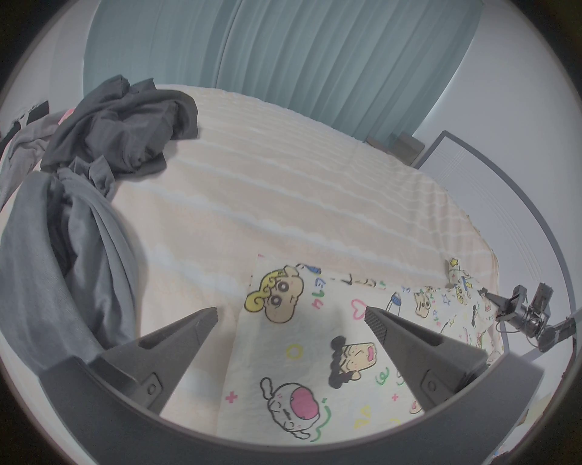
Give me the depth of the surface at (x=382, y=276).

18.7 centimeters.

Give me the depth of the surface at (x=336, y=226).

21.6 centimeters.

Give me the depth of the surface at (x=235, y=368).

8.2 centimeters.

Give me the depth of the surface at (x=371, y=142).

117.9 centimeters.

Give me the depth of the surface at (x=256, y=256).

14.3 centimeters.

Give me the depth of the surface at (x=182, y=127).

21.5 centimeters.

